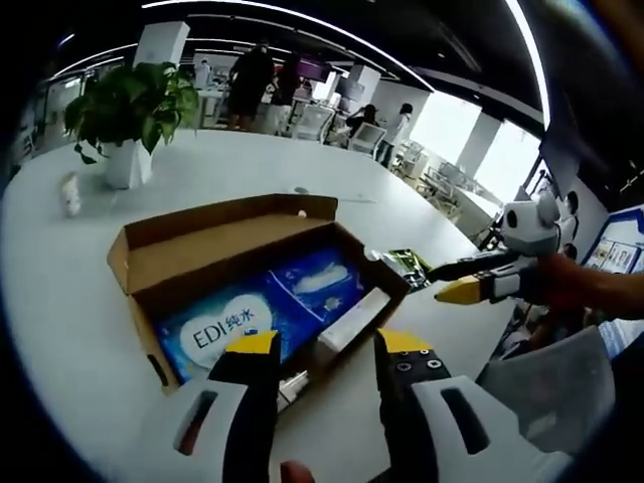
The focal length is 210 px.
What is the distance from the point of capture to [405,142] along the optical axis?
181.39 inches

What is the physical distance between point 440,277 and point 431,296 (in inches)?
6.85

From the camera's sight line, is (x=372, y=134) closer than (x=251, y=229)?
No

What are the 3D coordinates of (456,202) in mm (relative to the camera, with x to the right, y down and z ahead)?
(2390, -710, 3472)

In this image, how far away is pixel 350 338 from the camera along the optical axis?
207mm

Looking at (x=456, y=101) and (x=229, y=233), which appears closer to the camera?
(x=229, y=233)

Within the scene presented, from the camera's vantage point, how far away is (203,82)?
3232 millimetres

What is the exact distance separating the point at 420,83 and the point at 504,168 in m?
3.248

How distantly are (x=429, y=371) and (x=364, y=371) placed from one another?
21.4 centimetres

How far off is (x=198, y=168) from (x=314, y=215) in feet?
1.297

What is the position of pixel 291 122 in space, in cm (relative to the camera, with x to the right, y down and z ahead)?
(-55.3, -169.1, 268.0)

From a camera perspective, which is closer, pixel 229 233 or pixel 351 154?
pixel 229 233

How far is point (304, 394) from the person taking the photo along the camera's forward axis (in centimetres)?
19.3

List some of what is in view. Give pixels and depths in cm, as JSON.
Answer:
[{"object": "slim white carton", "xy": [352, 319], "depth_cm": 22.7}]

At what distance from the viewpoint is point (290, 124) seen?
2631 millimetres

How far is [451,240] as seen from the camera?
69.3cm

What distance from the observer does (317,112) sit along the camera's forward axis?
241.5 centimetres

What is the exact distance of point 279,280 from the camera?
25.4 centimetres
